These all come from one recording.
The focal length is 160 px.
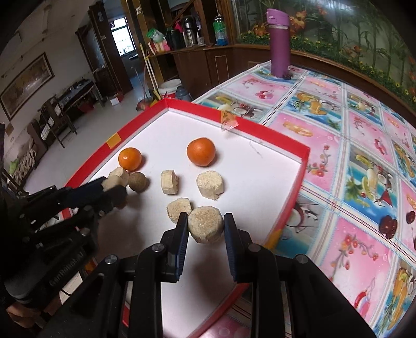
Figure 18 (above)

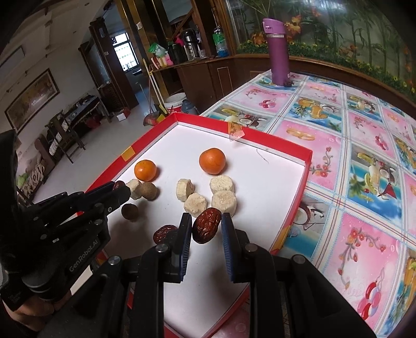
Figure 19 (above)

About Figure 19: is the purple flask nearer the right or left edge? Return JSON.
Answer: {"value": "right"}
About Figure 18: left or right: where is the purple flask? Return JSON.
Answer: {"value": "right"}
